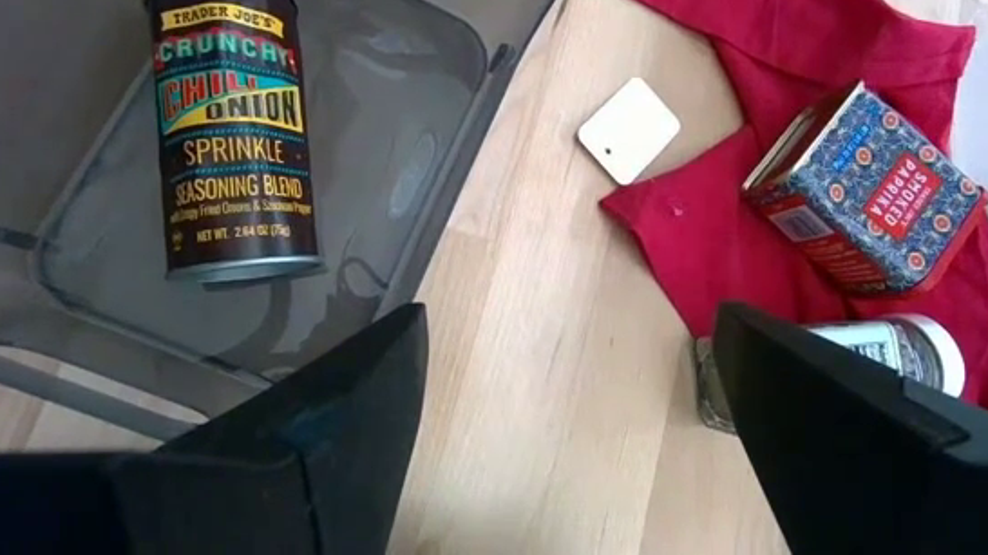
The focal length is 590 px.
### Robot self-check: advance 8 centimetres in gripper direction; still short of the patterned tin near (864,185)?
yes

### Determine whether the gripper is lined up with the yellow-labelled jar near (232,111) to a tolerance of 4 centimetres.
no

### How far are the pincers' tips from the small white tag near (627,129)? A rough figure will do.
19 centimetres

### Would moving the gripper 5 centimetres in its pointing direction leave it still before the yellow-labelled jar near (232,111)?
yes

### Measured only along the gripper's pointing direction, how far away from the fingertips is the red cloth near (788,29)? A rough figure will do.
22 centimetres

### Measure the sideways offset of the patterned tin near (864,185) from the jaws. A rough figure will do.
14 centimetres to the right

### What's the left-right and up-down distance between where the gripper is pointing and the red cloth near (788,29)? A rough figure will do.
13 centimetres to the right and 5 centimetres up

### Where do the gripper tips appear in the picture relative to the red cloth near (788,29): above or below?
below

